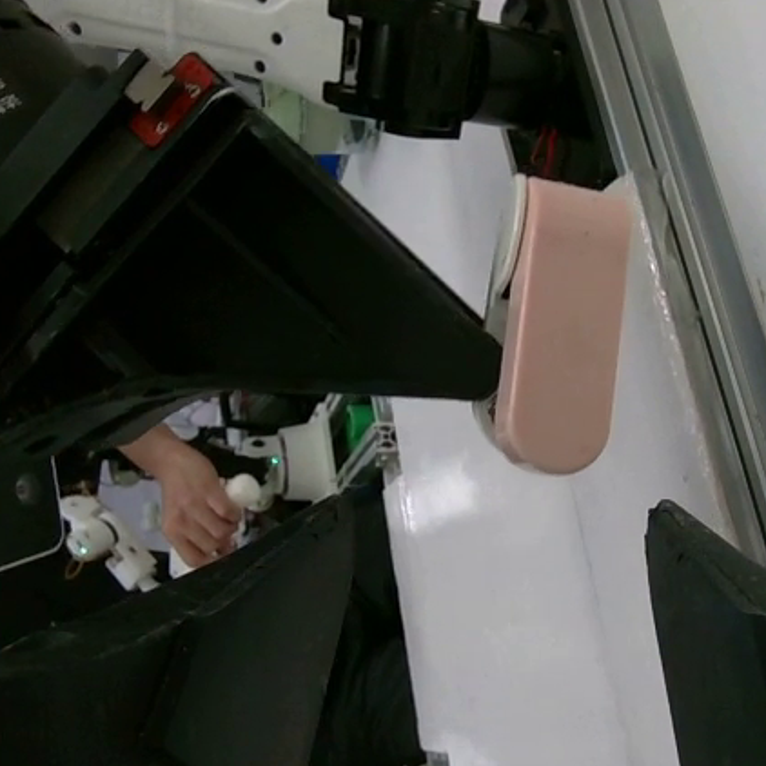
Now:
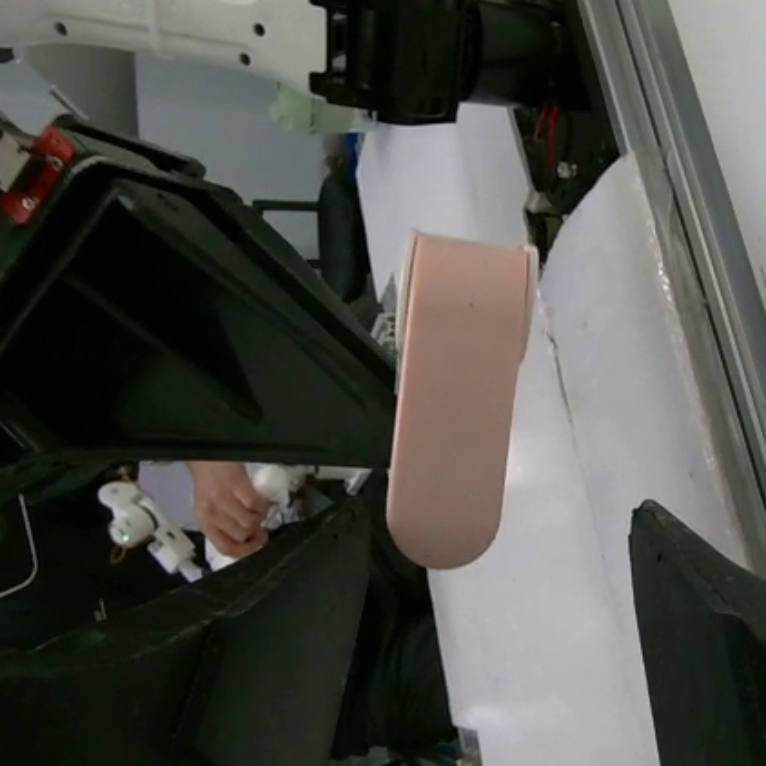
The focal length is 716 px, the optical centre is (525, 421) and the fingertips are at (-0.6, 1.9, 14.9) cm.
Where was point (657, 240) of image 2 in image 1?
[654, 255]
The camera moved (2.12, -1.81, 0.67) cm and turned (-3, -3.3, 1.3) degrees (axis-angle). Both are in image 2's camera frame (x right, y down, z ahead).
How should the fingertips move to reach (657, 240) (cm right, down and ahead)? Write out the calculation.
Same point in image 1: (654, 255)
Lens distortion: small
Corrected for the turn = (654, 255) rotated by (3, 3.3, -1.3) degrees = (695, 209)
Parallax in x = 695 − 657 = 38 px
Pixels from centre = 695 − 525 = 170 px
Depth = (focal length × move right − pixels from centre × move ahead) ÷ parallax = (716 × 2.12 − 170 × 0.67) ÷ 38 = (1517.92 − 113.9) ÷ 38 = 1404.02 ÷ 38 = 36.9 cm
Right of the camera = (x − centre x) × depth ÷ focal length = (657 − 525) × 36.9 ÷ 716 = 6.8 cm
Down from the camera = (y − centre y) × depth ÷ focal length = (240 − 421) × 36.9 ÷ 716 = -9.3 cm
Offset = (right, down, depth) − fingertips = (6.8, -9.3, 36.9) − (-0.6, 1.9, 14.9) = (7.4, -11.2, 22.0) cm
Is that point where the fingertips would close? no
